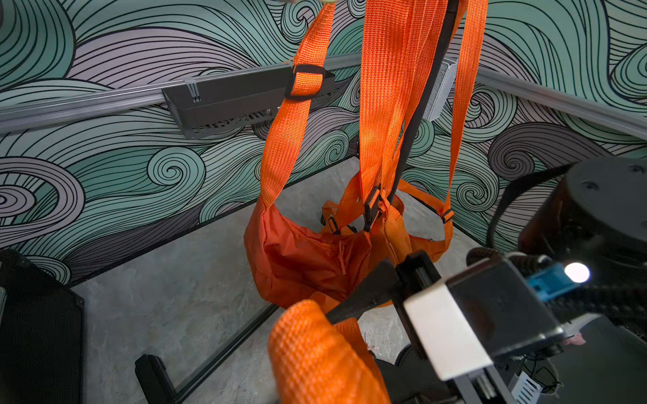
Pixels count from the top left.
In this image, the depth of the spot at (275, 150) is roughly 23.7 centimetres.
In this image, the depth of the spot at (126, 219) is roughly 62.2 centimetres.
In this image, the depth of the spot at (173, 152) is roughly 60.7 centimetres.
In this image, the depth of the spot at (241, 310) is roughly 56.7 centimetres.
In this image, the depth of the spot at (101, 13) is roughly 40.7 centimetres.
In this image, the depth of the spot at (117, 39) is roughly 43.5 centimetres.
